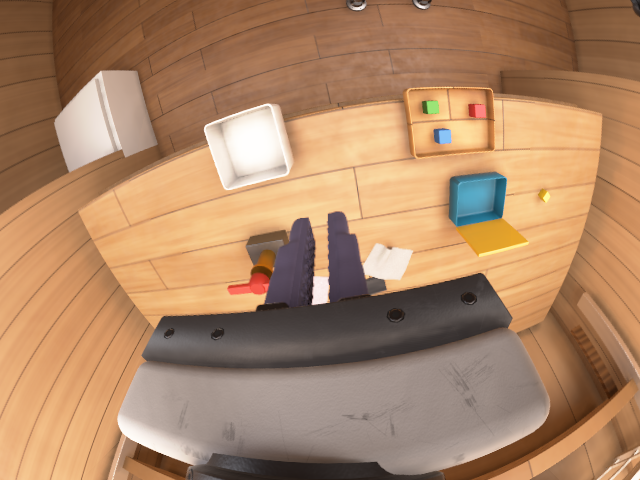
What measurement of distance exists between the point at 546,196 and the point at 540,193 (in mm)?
21

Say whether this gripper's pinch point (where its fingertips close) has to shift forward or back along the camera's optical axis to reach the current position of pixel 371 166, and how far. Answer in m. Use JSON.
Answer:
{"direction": "forward", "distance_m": 0.319}

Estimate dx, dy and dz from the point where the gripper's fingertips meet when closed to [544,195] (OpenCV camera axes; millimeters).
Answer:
(609, -114, 299)

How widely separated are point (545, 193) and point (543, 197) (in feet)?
0.045

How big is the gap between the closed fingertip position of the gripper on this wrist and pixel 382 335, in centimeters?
10.5

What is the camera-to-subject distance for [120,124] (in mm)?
815

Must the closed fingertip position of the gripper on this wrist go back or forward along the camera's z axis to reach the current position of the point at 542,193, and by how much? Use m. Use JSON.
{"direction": "forward", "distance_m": 0.307}

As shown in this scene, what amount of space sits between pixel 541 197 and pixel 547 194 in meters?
0.022

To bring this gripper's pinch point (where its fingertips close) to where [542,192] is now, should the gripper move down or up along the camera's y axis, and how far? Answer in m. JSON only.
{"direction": "up", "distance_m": 0.124}

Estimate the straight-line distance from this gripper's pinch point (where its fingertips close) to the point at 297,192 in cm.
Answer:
36.7

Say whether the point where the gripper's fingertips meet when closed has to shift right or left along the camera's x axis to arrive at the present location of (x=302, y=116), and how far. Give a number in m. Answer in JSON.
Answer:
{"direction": "left", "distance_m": 0.034}

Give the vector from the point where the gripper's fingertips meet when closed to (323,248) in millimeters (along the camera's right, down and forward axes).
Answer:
(7, 27, 425)

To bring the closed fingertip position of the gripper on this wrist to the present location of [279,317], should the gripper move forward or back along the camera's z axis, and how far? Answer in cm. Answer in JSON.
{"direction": "back", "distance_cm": 8.7}

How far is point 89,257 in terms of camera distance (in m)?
0.639

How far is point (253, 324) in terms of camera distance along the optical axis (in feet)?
0.212

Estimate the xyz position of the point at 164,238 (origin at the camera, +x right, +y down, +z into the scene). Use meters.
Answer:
(-0.426, -0.004, 0.571)

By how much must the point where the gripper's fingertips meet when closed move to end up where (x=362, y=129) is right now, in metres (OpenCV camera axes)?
(0.081, -0.207, 0.280)

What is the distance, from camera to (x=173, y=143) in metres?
1.126

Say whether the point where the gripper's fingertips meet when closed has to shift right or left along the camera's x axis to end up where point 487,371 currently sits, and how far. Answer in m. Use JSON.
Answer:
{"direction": "right", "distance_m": 0.034}

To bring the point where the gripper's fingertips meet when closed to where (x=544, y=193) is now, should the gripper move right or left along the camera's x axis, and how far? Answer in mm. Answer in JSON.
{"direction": "right", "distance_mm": 612}
